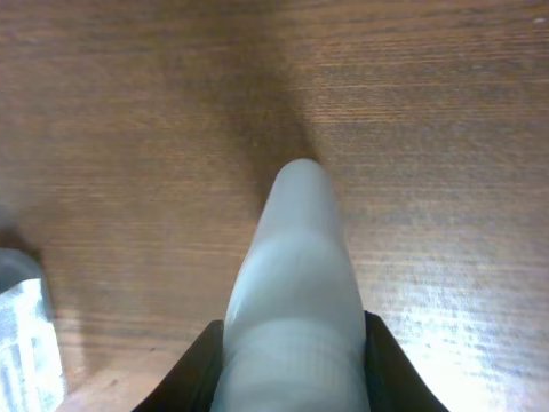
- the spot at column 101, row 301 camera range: 22.0 centimetres.
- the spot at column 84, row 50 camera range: 17.9 centimetres.
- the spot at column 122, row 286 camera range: 21.4 centimetres.
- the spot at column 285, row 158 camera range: 17.8 centimetres.
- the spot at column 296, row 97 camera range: 16.9 centimetres.
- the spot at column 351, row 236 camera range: 18.4 centimetres.
